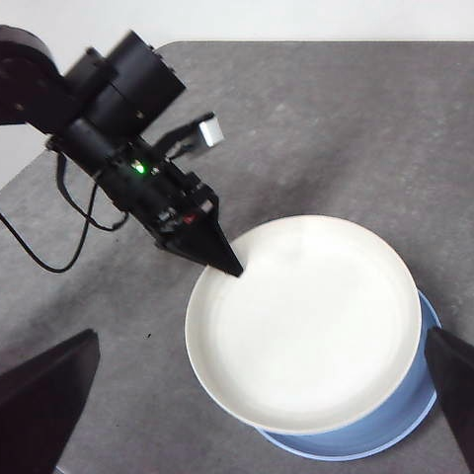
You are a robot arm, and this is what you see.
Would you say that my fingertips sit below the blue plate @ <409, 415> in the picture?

no

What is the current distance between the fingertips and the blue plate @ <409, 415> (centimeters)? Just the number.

30.4

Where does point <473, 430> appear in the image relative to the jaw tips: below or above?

below

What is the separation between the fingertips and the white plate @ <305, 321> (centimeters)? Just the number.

27.3

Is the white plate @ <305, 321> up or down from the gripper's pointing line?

down

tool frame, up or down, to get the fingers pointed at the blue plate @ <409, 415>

down

